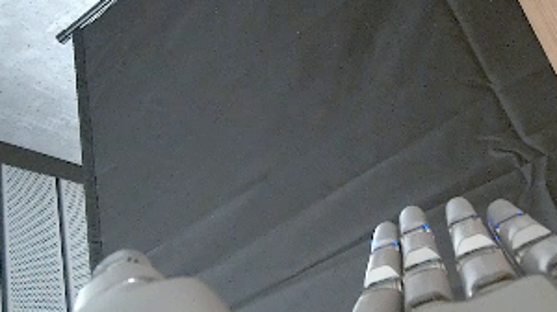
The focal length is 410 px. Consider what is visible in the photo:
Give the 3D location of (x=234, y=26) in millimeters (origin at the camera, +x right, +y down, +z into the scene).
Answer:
(-73, -227, 868)

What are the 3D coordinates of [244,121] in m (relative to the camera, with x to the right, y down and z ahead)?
(-0.053, -0.054, 0.781)

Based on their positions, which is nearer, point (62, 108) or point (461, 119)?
point (461, 119)

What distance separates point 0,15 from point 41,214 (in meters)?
0.680

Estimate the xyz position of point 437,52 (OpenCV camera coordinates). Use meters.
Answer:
(0.244, -0.145, 0.609)

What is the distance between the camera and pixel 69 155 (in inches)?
72.25

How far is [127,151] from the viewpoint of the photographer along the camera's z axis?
928 mm

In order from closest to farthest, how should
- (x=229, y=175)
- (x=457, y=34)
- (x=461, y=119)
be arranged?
(x=461, y=119) → (x=457, y=34) → (x=229, y=175)

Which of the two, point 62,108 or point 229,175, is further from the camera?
point 62,108

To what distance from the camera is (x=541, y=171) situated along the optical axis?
0.475 metres

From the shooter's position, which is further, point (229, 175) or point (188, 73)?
point (188, 73)

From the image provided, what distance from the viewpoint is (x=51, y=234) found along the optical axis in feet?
5.466

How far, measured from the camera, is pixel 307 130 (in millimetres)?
698

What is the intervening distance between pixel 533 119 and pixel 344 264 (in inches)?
12.68

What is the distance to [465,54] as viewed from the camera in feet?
1.911

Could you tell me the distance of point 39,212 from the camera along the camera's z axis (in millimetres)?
1676

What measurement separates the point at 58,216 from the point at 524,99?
167.1cm

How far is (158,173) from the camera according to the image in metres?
0.859

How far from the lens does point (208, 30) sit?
907 mm

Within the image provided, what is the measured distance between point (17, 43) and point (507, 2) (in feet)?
4.181

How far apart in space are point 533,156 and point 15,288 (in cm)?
154.6

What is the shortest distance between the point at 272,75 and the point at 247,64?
6.5 cm

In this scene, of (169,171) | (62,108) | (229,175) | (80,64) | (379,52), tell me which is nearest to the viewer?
(379,52)
